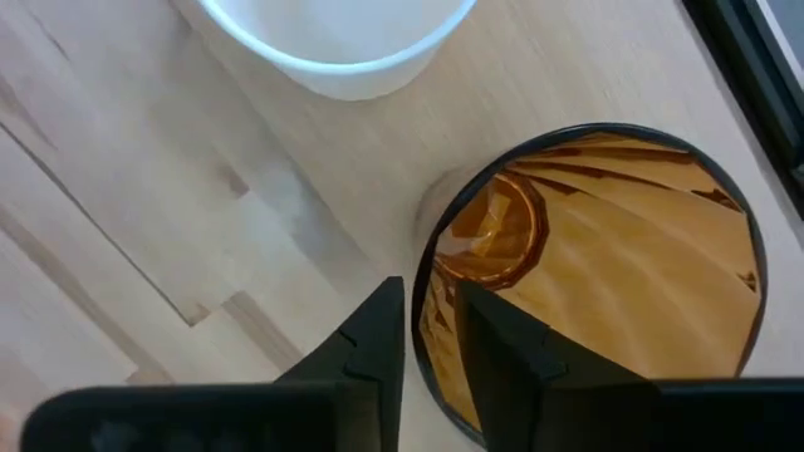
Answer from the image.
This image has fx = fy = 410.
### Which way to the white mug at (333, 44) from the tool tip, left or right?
left

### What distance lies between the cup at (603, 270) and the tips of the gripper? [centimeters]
8.2 cm

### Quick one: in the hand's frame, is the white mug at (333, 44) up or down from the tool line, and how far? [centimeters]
up: 6.7 cm

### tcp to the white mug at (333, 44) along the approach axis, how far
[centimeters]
11.1 cm

